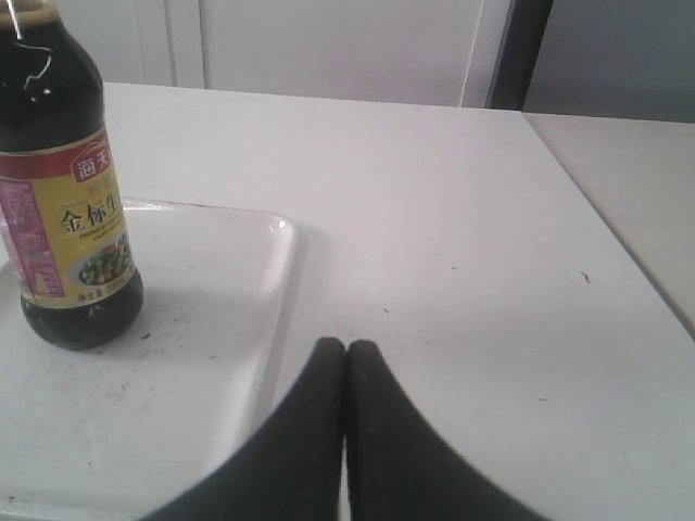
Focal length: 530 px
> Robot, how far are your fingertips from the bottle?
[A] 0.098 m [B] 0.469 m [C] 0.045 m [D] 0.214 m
[D] 0.214 m
